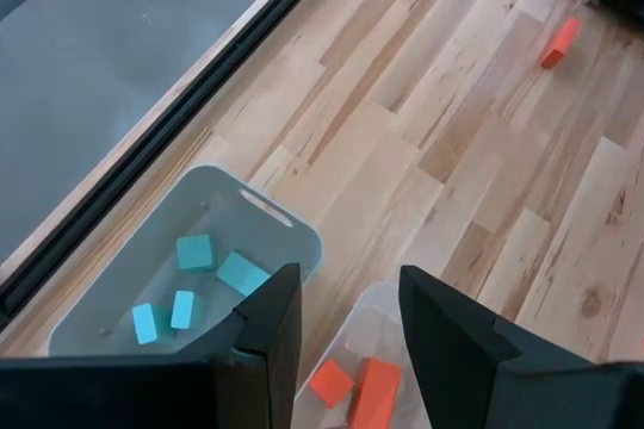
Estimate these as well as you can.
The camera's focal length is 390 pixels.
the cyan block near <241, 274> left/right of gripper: Left
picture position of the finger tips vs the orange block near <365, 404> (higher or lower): Higher
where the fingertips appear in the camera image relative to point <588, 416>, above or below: Above
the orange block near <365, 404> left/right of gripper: Right
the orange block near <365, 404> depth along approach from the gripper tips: 16 cm
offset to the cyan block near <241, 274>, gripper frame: Left 9 cm, down 12 cm and forward 23 cm
